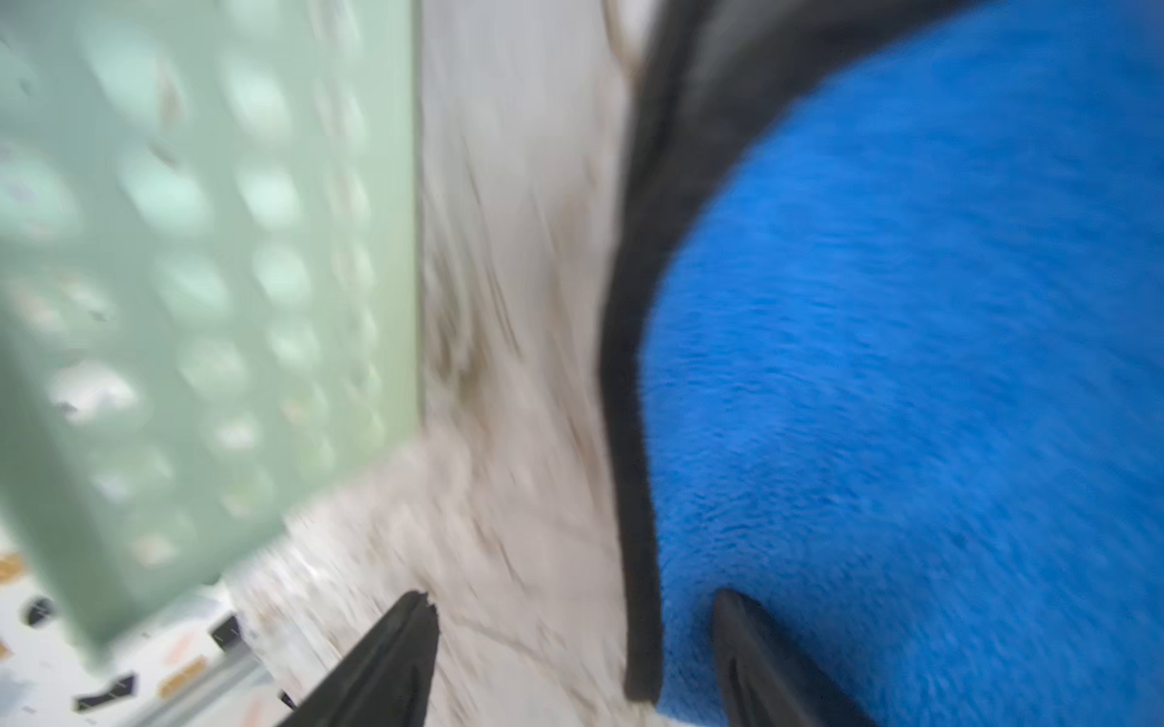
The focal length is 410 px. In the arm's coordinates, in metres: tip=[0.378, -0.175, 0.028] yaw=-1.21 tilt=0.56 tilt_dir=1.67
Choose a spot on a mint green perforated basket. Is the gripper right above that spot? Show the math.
Mint green perforated basket: at (208, 129)
Spot straight below the gripper: (608, 557)
Gap right in the picture ≈ -0.045 m
Gap up in the picture ≈ 0.092 m
Picture right, in the arm's axes = (cos(yaw), sin(yaw)) = (cos(-1.21), sin(-1.21)) = (0.353, -0.936)
Picture up, in the arm's axes = (-sin(yaw), cos(yaw)) = (0.936, 0.353)
Move = gap right · picture right + gap up · picture up = -0.045 · (0.353, -0.936) + 0.092 · (0.936, 0.353) = (0.070, 0.075) m
Goal = tip + move = (0.378, -0.175) + (0.070, 0.075) = (0.448, -0.100) m
Distance to move = √(0.070² + 0.075²) = 0.103 m
Lined up (within 0.02 m)? 0.103 ≥ 0.02, so no
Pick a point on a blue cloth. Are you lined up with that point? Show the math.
Blue cloth: at (972, 235)
Spot straight below the gripper: (608, 557)
Gap right in the picture ≈ 0.054 m
Gap up in the picture ≈ 0.077 m
Picture right, in the arm's axes = (cos(yaw), sin(yaw)) = (cos(-1.21), sin(-1.21)) = (0.353, -0.936)
Picture up, in the arm's axes = (-sin(yaw), cos(yaw)) = (0.936, 0.353)
Move = gap right · picture right + gap up · picture up = 0.054 · (0.353, -0.936) + 0.077 · (0.936, 0.353) = (0.091, -0.023) m
Goal = tip + move = (0.378, -0.175) + (0.091, -0.023) = (0.469, -0.198) m
Distance to move = √(0.091² + (-0.023)²) = 0.094 m
Lined up (within 0.02 m)? 0.094 ≥ 0.02, so no
